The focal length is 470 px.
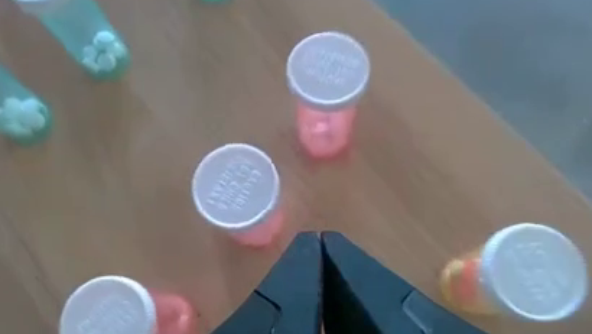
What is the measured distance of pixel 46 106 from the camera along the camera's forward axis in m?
0.220

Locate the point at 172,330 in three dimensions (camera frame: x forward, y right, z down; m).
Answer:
(0.179, -0.048, 0.063)

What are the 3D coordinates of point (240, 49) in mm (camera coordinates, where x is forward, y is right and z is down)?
(225, -27, -56)

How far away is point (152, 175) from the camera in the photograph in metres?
0.208

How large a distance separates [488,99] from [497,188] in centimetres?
118.4

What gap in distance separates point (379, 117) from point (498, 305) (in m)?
0.102

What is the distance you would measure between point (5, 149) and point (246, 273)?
0.423 feet

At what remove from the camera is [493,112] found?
210 millimetres

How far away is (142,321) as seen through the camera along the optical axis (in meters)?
0.130

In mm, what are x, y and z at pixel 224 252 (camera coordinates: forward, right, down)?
(196, -30, 36)

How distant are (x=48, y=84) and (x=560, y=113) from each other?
1.330 meters

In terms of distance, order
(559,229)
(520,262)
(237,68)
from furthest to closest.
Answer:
(237,68), (559,229), (520,262)

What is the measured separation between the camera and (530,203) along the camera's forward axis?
0.646ft

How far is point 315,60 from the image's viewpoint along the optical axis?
152 millimetres

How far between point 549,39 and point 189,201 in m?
1.409

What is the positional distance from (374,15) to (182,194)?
0.408 feet

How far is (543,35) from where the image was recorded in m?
1.337

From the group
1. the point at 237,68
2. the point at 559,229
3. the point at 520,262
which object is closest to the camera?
the point at 520,262

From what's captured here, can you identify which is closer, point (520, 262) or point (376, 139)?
point (520, 262)

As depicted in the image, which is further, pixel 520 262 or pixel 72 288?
pixel 72 288

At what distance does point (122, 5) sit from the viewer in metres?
0.238

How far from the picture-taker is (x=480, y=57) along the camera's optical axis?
132.2 centimetres
